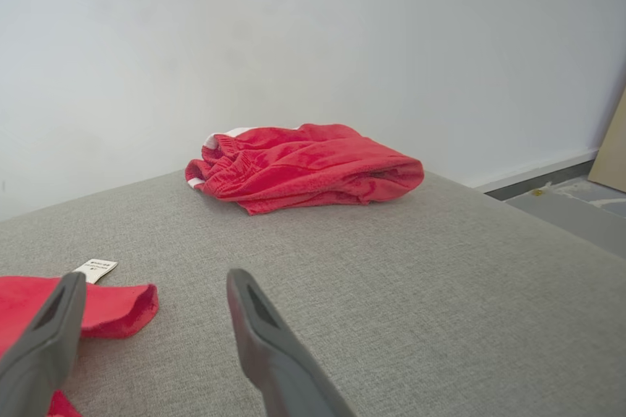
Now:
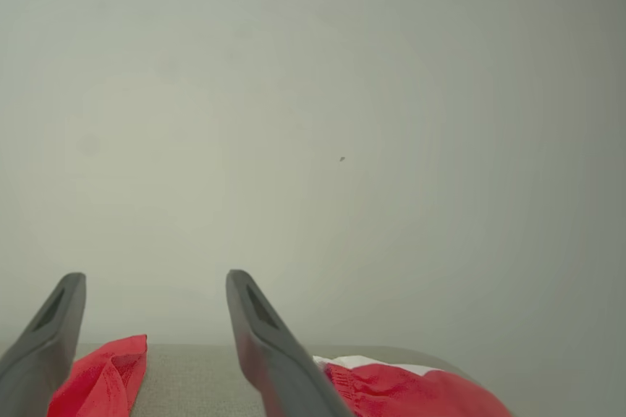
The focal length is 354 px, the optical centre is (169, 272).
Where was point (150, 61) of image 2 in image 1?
out of view
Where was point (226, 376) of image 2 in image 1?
[140, 190]
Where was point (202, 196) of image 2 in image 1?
[85, 53]
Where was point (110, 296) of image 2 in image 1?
[31, 180]
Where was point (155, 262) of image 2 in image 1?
[61, 134]
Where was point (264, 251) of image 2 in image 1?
[158, 96]
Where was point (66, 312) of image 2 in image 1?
on the gripper
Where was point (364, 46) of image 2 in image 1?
out of view
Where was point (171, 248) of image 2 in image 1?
[72, 114]
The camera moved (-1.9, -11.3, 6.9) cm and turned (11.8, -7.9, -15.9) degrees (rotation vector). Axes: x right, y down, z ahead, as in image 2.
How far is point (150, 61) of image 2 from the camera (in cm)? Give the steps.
Same point in image 1: out of view, so can't triangulate
Depth by eye ~ 45.3 cm
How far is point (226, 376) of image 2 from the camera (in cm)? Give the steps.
Same point in image 1: (140, 190)
Lens distortion: small
Without the rotation = (140, 190) rotated by (-11.8, 7.9, 15.9) degrees = (202, 265)
Shift in y = 265 - 376 = -111 px
Pixels from centre = 265 - 272 = -7 px
Depth = (focal length * move down - pixels from centre * move ahead) / shift = (354 * (-11.3) - (-7) * 6.9) / (-111) = (-4000.2 - (-48.3)) / (-111) = -3951.9 / (-111) = 35.6 cm
